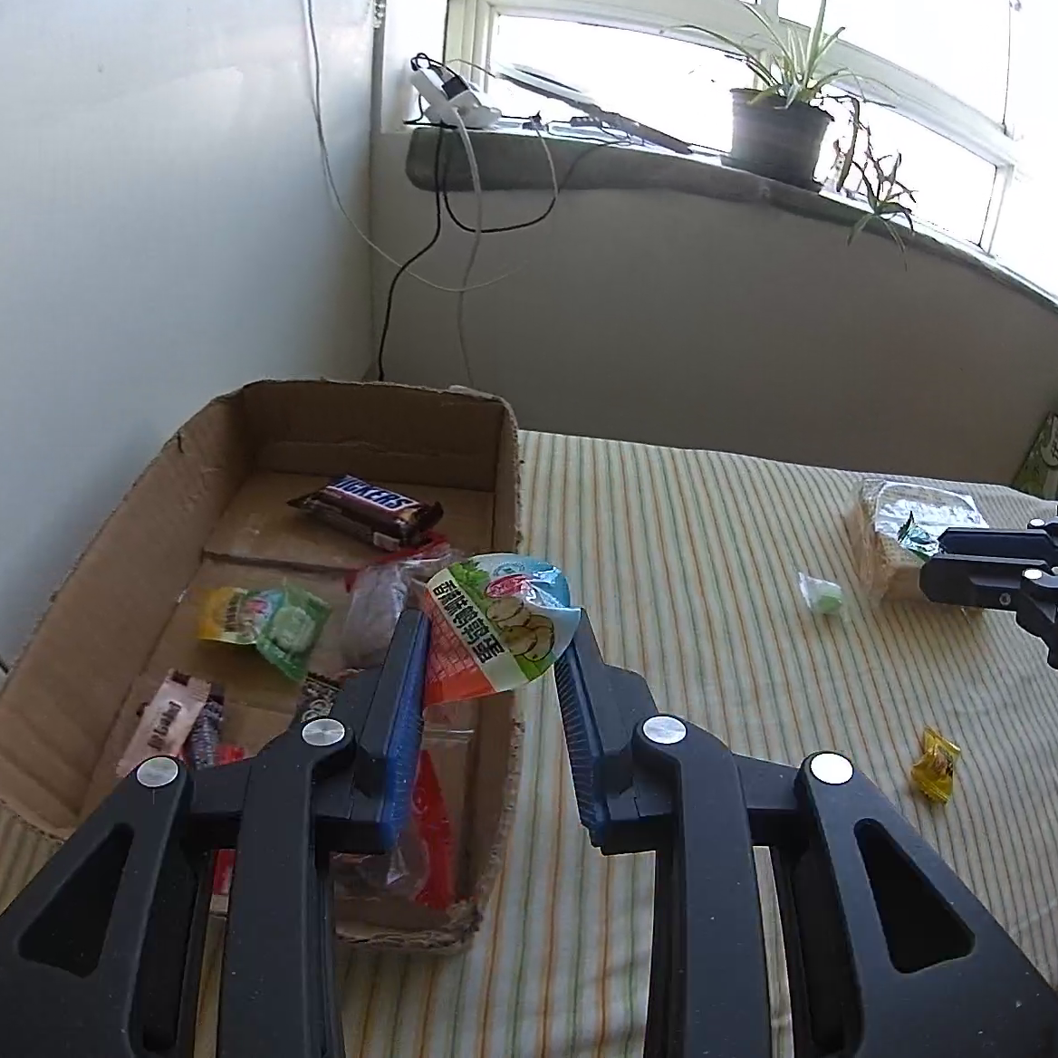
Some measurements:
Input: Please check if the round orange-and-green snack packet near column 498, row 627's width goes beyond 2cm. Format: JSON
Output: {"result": true}
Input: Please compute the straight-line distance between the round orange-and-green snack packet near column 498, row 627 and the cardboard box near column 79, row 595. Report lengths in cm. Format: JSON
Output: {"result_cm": 17.9}
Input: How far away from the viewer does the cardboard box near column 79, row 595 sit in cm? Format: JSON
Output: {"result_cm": 17.4}
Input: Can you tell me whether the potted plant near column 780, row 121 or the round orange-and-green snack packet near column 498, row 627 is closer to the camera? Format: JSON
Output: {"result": "round orange-and-green snack packet"}
